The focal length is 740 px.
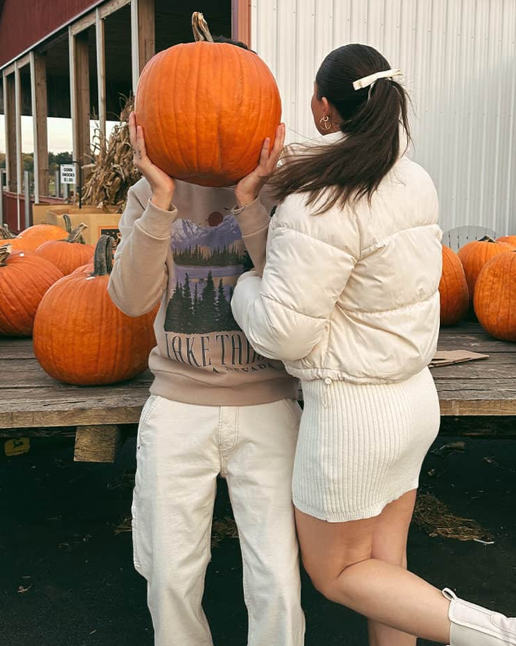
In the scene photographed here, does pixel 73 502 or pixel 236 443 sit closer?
pixel 236 443

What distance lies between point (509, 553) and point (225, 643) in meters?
1.35

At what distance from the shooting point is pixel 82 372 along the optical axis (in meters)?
2.48

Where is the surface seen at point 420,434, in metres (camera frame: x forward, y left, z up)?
(1.78, -0.39, -0.27)

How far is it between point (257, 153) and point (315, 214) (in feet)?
1.28

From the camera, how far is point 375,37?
7.58 metres

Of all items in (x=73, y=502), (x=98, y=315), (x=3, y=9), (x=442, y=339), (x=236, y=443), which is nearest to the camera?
(x=236, y=443)

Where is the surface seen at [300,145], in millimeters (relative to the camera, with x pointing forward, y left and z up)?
(1737, -101, 424)

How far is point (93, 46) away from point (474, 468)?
1273cm

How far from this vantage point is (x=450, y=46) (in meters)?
8.01

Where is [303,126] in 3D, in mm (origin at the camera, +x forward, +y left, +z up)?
(7390, -457, 1999)

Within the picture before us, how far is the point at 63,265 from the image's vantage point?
3.54 metres

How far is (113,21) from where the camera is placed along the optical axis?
1151 cm

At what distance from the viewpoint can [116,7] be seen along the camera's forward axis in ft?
32.4

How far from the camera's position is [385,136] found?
1.62 metres

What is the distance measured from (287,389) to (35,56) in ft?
47.8

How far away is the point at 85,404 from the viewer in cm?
228

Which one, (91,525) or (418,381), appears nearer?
(418,381)

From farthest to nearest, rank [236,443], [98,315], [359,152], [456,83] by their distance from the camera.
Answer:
[456,83]
[98,315]
[236,443]
[359,152]

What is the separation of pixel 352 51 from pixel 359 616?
2.09m

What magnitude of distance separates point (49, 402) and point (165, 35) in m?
13.5

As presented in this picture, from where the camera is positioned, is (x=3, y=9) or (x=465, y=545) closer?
(x=465, y=545)

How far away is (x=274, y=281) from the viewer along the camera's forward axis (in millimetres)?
1605
